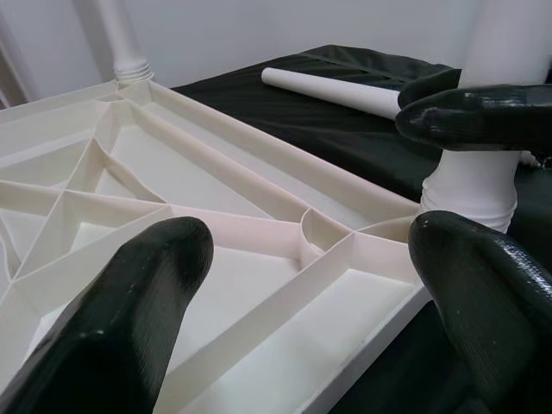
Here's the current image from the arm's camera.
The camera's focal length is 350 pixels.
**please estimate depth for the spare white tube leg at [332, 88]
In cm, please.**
45

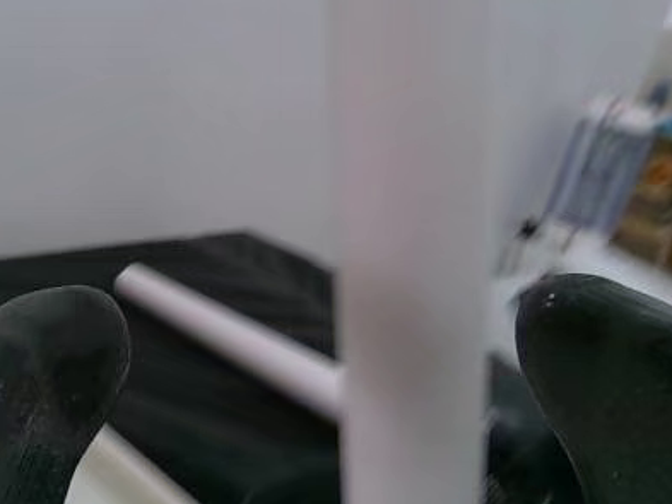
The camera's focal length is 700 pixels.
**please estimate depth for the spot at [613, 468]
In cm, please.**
8

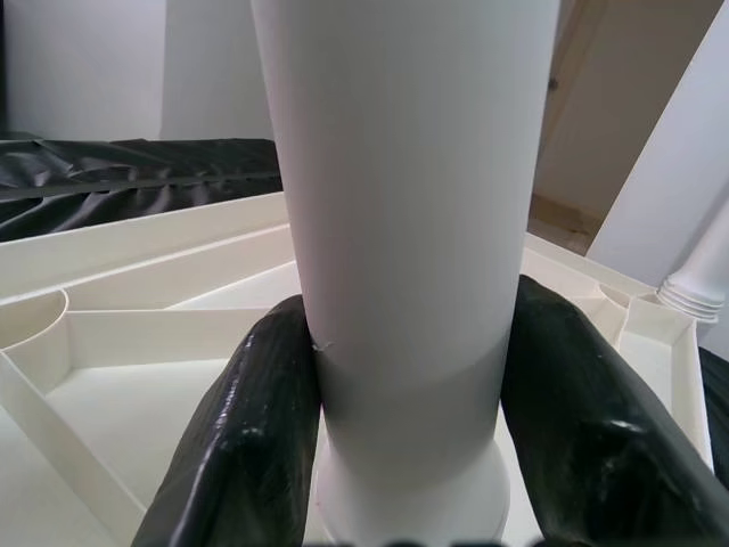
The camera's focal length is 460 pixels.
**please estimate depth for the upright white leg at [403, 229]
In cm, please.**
6

